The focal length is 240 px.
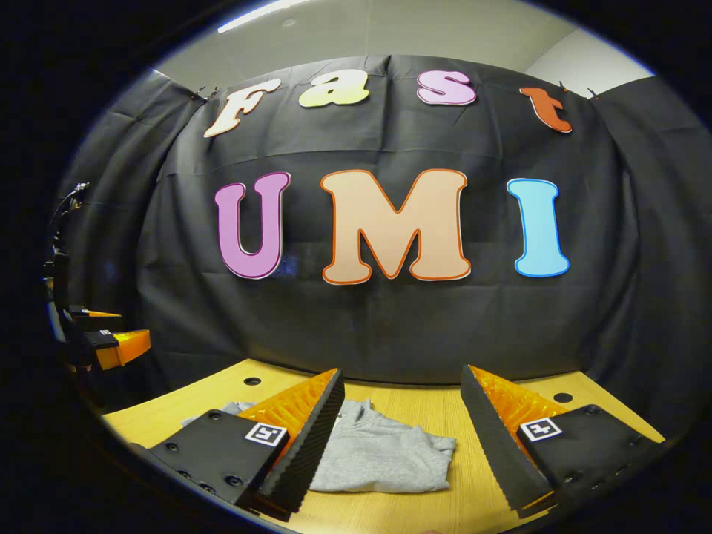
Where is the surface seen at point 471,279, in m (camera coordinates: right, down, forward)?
(0.269, 0.032, 0.512)

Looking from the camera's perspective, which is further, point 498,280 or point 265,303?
point 265,303

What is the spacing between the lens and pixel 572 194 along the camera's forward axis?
1.467 ft

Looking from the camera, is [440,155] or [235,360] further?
[235,360]

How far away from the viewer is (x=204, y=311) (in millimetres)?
620

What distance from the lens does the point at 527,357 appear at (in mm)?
460

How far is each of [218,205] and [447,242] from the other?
63.4cm

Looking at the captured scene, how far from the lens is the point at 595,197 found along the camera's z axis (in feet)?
1.382

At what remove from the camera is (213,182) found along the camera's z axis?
565mm

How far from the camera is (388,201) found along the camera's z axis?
555 millimetres

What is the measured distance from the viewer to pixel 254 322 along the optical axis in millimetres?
637

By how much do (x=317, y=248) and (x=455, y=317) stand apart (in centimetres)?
39.2

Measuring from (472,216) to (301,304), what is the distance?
1.655 feet

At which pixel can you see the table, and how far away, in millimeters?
[437, 404], 464 millimeters

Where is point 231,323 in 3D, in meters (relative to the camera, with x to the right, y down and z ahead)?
(-0.390, 0.189, 0.647)

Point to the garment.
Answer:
(379, 463)

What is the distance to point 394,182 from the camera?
55.8 cm

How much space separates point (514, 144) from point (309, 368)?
95.9 centimetres
